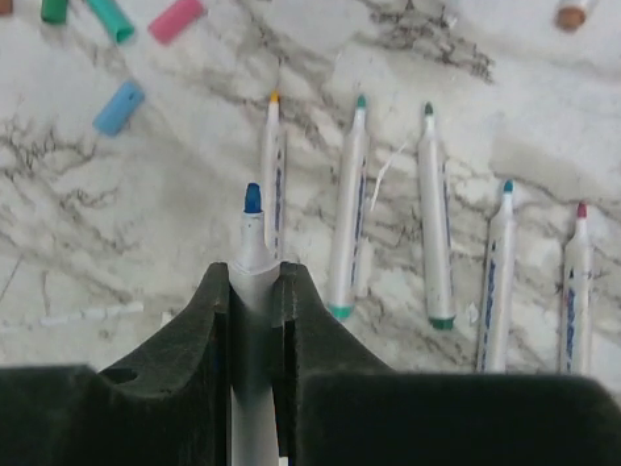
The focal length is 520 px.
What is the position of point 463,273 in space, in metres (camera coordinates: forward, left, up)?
(0.264, -0.076, -0.020)

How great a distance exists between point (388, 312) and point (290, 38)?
151mm

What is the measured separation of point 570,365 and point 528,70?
0.14 metres

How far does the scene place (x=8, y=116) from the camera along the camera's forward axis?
286mm

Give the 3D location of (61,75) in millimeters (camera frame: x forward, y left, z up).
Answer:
(282, 142, 89)

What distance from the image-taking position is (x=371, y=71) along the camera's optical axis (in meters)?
0.27

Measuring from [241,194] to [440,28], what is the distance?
13.3cm

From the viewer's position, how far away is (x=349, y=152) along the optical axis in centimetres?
26.0

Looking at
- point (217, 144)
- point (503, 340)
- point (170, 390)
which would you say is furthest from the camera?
point (217, 144)

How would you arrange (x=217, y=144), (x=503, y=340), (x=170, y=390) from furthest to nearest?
(x=217, y=144) → (x=503, y=340) → (x=170, y=390)

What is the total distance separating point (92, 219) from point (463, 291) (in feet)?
0.66

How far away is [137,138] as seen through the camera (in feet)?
0.91

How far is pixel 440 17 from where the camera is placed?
261 millimetres

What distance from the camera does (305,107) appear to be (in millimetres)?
269

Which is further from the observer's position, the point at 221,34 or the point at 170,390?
the point at 221,34

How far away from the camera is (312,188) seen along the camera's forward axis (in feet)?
0.89

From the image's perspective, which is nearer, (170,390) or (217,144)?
(170,390)

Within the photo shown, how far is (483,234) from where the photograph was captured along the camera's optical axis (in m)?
0.26

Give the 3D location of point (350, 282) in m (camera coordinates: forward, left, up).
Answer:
(0.262, -0.020, -0.024)

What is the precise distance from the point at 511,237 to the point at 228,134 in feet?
0.50

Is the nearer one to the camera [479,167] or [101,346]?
[479,167]

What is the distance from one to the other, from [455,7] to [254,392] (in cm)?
22.1

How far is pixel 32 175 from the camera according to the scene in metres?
0.29
